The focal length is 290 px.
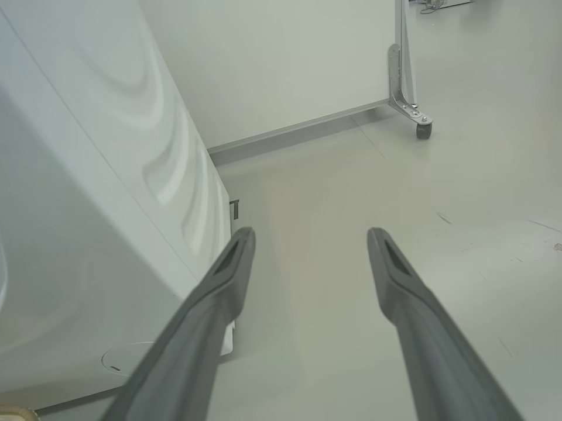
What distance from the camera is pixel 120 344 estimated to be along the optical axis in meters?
0.387

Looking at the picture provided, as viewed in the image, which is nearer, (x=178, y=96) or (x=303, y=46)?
(x=178, y=96)

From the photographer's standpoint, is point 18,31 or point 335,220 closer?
point 18,31

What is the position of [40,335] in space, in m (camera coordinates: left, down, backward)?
(0.292, 0.152, -0.346)

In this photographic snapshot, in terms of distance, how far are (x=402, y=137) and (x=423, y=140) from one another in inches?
2.79

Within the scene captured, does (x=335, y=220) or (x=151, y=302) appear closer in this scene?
(x=151, y=302)

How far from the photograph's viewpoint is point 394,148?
0.869 m

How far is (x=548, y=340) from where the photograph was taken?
0.365 metres

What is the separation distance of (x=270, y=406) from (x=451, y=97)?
1145mm

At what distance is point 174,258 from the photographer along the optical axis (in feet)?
1.208

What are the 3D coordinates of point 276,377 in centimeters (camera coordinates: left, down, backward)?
(0.9, 26.7, -43.9)

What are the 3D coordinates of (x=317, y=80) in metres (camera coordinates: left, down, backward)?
(-0.111, -0.394, -0.902)

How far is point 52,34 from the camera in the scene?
0.912 feet

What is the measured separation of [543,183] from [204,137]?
91.5cm

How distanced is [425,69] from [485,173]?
90.5 centimetres

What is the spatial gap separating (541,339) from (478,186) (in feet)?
1.235

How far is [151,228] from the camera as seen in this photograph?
1.119 ft

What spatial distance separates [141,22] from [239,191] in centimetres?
47.4

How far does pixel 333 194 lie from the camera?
2.532 ft

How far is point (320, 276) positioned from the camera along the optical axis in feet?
1.871

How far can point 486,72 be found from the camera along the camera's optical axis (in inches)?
44.91

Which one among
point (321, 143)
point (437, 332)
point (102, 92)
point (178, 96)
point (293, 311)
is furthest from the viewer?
point (321, 143)

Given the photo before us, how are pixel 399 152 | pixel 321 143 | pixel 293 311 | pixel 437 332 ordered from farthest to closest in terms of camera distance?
pixel 321 143 > pixel 399 152 > pixel 293 311 > pixel 437 332
